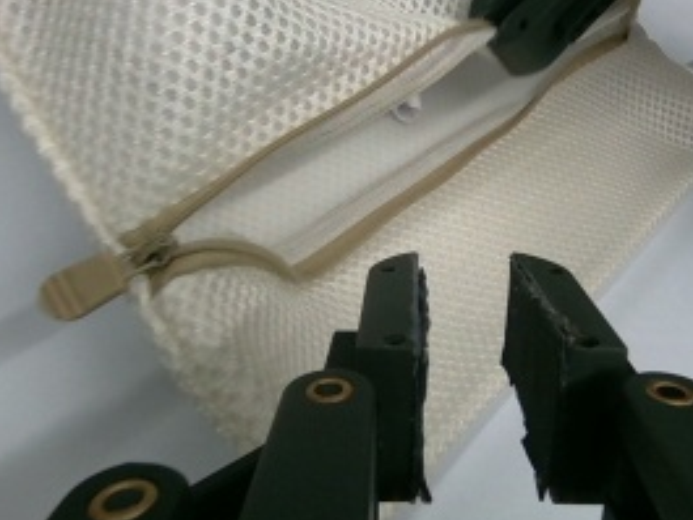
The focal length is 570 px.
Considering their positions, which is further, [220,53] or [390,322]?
[220,53]

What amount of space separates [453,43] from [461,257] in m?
0.073

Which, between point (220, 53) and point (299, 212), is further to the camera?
point (299, 212)

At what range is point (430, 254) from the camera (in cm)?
19.8

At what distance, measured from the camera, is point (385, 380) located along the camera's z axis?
0.079 metres

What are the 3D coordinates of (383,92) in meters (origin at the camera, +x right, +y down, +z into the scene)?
(0.010, -0.046, 0.156)

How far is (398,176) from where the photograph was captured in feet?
0.680

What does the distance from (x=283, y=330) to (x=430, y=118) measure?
114mm

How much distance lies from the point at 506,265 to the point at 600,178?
0.224 ft

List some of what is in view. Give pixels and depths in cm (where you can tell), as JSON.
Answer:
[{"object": "mesh laundry bag", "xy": [257, 87]}, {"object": "tan zipper", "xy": [385, 202], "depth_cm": 20.2}]

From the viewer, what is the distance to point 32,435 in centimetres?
15.1

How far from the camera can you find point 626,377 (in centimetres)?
7.0

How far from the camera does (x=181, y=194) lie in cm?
13.4

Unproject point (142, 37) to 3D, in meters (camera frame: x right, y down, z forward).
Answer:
(-0.045, -0.050, 0.133)

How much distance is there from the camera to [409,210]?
20.4cm

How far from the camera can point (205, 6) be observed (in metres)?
0.137

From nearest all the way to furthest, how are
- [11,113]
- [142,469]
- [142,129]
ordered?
[142,469] → [142,129] → [11,113]
